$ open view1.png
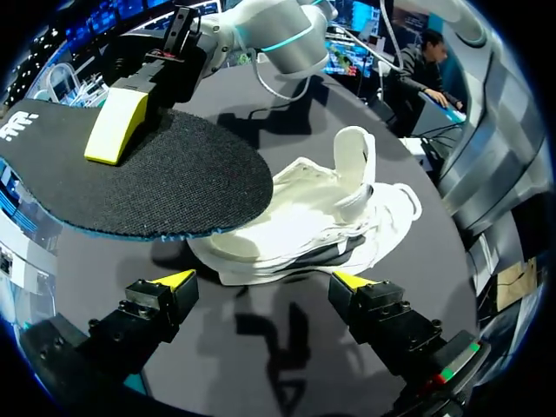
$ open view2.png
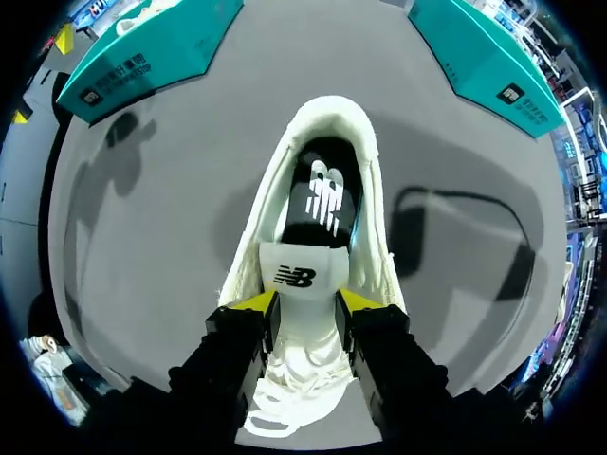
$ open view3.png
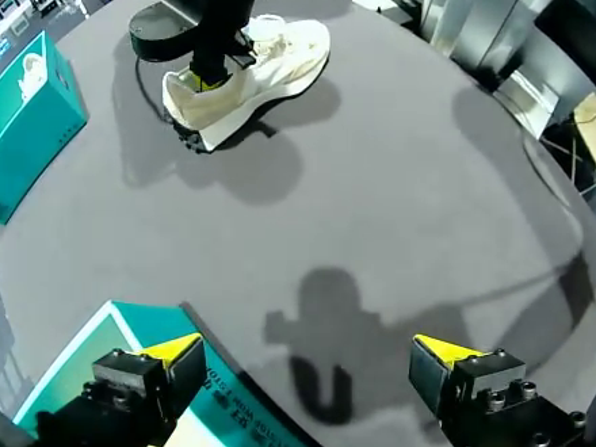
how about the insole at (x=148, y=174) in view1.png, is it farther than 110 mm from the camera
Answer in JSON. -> {"value": false}
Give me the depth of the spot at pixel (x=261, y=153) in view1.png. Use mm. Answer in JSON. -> {"value_mm": 337}
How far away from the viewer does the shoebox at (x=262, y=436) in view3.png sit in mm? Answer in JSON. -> {"value_mm": 206}
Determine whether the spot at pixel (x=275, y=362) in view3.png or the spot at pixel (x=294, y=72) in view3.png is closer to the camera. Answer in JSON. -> {"value": "spot at pixel (x=275, y=362) in view3.png"}
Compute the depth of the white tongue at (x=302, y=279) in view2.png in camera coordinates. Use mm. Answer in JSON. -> {"value_mm": 110}
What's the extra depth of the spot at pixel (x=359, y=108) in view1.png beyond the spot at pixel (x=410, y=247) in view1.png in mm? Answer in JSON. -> {"value_mm": 203}
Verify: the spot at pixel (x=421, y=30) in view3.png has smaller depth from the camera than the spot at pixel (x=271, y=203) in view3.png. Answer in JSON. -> {"value": false}
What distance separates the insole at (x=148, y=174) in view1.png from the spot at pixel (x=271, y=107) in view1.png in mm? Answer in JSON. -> {"value_mm": 439}
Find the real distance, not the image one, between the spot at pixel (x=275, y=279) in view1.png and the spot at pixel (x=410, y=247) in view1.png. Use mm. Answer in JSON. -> {"value_mm": 216}
